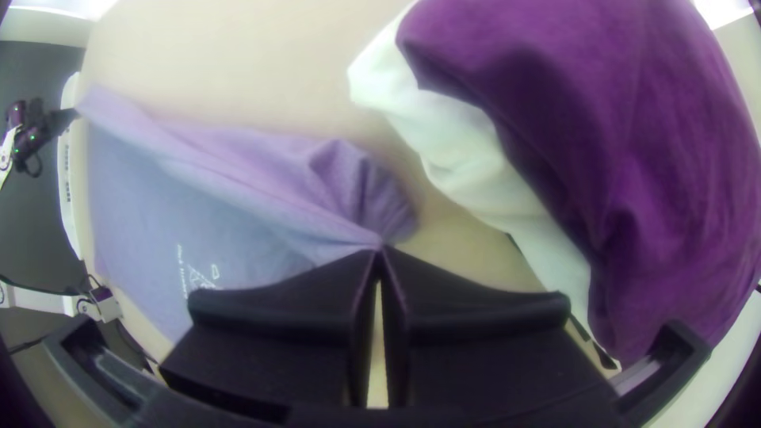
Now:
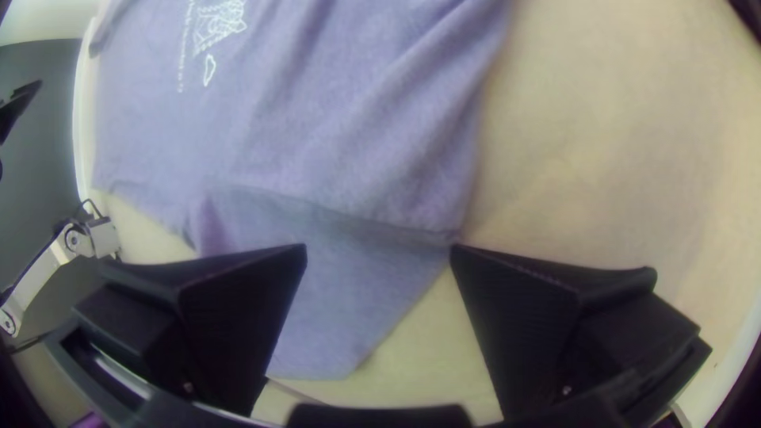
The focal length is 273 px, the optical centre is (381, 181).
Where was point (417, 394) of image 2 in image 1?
out of view
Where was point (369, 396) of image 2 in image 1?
out of view
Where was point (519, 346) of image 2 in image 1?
on the gripper
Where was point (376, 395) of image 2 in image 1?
out of view
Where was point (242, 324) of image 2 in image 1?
on the gripper
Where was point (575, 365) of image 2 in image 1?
on the gripper
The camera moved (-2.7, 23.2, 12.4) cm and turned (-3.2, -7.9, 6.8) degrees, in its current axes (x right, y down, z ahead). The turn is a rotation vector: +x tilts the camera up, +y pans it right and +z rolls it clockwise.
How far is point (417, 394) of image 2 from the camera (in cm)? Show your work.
Match in image 1: out of view, so can't triangulate
Depth by eye ~ 14.5 cm
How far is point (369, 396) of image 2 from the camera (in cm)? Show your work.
Match in image 1: out of view, so can't triangulate
Depth by eye ~ 16.0 cm
